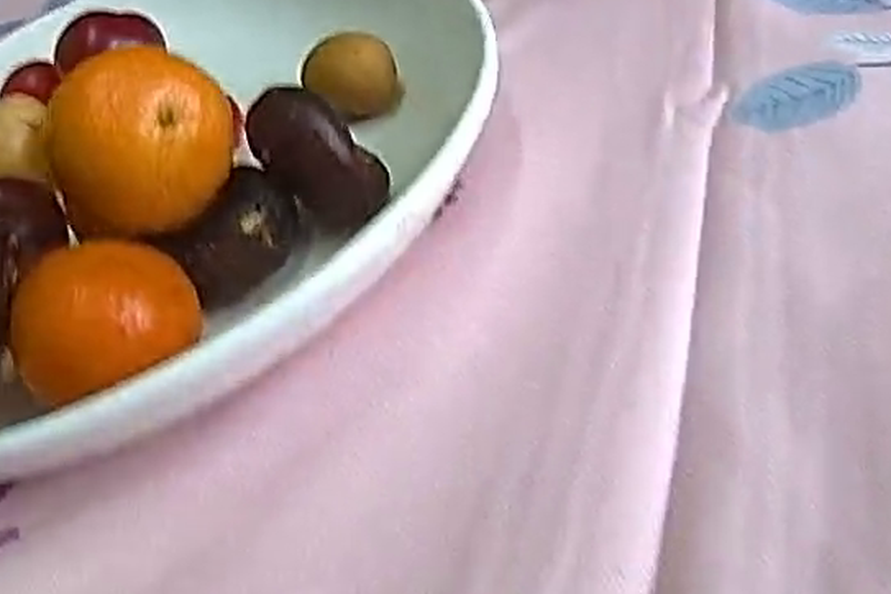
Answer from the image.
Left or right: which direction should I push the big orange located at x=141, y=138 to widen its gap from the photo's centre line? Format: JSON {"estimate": "left"}
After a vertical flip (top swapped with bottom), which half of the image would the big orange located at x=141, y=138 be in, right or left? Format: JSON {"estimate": "left"}
